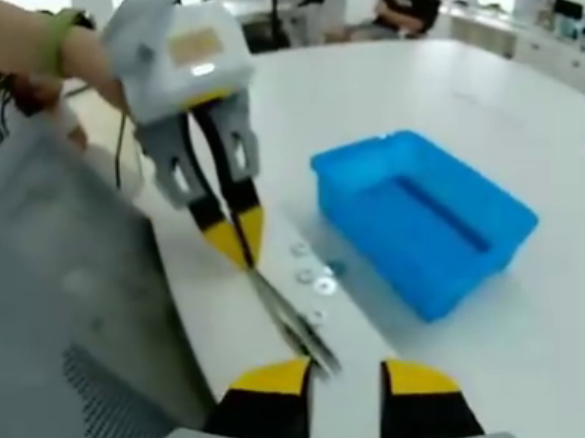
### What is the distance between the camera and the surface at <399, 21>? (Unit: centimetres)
Roughly 176.2 centimetres from the viewpoint.

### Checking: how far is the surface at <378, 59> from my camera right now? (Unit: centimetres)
Its depth is about 71.6 centimetres.

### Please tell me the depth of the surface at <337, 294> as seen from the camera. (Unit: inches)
Somewhere near 9.2 inches.

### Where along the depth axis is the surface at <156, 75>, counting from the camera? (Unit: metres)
Roughly 0.140 metres.

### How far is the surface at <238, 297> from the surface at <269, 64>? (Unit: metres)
About 0.632 metres, straight-line.

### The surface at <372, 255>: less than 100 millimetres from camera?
no

